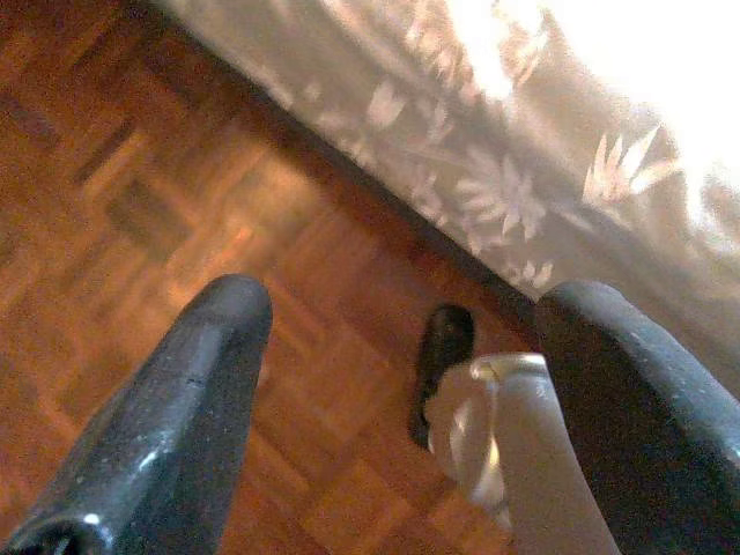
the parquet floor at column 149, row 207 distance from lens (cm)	65
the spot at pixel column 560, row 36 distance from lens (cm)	27
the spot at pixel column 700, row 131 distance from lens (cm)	26
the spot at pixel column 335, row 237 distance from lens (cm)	66
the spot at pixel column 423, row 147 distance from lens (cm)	40
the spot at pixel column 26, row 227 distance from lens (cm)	64
